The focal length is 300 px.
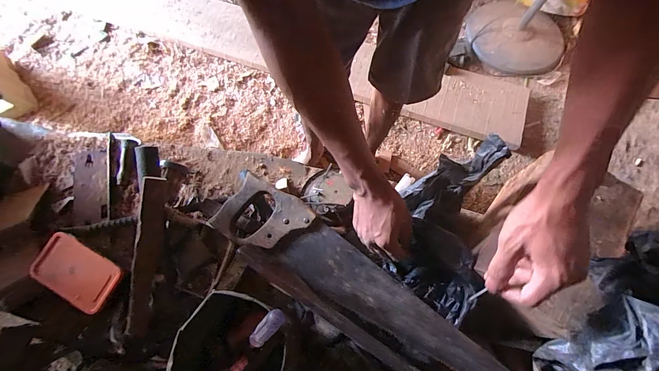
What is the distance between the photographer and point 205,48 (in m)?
1.32

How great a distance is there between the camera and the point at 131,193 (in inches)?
25.06

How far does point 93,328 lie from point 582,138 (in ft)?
2.31

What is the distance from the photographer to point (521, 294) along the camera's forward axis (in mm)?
299

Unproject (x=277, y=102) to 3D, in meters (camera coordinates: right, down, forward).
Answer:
(-0.212, -0.340, 1.250)

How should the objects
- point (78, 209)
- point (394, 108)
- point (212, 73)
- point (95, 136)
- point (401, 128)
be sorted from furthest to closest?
point (212, 73)
point (401, 128)
point (394, 108)
point (95, 136)
point (78, 209)

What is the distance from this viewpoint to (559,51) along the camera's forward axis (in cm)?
132.0

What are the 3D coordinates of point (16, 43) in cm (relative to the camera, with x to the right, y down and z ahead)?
(-161.6, -73.2, 157.3)

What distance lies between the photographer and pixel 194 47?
132.9 centimetres

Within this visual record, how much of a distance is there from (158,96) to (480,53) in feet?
4.46

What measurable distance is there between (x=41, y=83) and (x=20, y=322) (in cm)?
146.2

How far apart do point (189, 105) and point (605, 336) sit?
4.430ft

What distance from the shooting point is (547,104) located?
1.24m

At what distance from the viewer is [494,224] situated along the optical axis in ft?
1.52

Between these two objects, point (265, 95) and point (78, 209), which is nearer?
point (78, 209)

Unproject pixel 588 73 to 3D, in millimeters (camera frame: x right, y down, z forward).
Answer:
(229, -99, 269)

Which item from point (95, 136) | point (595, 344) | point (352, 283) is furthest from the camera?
point (95, 136)

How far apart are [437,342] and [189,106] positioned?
3.956 ft

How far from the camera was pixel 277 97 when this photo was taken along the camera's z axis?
4.100 feet

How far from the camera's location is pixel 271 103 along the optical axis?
124.7 centimetres

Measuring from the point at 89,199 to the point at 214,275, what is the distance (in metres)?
0.32

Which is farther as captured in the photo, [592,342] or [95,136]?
[95,136]

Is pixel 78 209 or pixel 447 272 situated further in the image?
pixel 78 209
